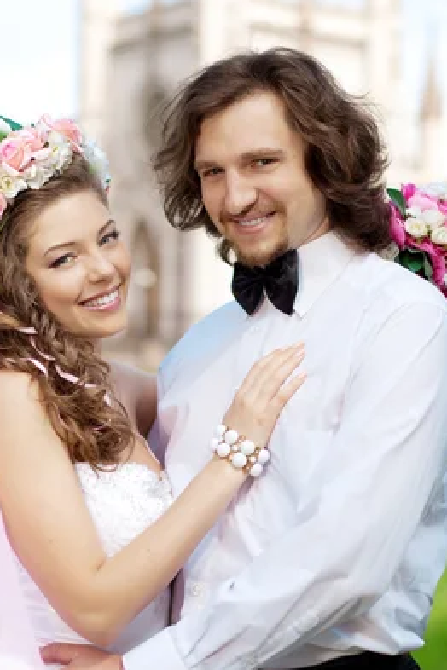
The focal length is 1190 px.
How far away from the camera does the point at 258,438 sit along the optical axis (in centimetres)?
267

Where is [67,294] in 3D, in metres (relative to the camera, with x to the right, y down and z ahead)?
(-0.39, -0.10, 2.99)

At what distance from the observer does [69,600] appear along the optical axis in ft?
8.65

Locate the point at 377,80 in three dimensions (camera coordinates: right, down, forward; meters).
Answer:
(6.14, -10.11, 47.51)

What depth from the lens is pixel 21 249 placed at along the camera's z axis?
3001mm

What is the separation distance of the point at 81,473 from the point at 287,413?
0.55 meters

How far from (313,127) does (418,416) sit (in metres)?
0.78

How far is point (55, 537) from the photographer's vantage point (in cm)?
265

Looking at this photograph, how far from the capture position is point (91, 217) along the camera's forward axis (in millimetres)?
3047

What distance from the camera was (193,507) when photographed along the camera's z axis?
263 centimetres

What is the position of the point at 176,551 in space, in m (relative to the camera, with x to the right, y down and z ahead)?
(-0.10, 0.48, 2.60)

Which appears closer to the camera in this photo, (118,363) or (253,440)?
(253,440)

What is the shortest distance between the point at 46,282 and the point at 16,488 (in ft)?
1.81

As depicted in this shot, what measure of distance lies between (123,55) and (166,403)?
46.4 meters

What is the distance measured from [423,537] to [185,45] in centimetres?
4430

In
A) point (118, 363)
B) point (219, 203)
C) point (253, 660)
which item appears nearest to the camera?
point (253, 660)

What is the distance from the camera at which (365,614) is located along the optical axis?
2698 mm

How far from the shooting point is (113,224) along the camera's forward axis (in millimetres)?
3178

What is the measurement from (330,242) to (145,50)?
45.3 meters

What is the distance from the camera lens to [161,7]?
46092 millimetres

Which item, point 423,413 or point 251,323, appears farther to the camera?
point 251,323

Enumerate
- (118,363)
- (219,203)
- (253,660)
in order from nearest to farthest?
(253,660) < (219,203) < (118,363)

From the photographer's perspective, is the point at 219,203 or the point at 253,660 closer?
the point at 253,660
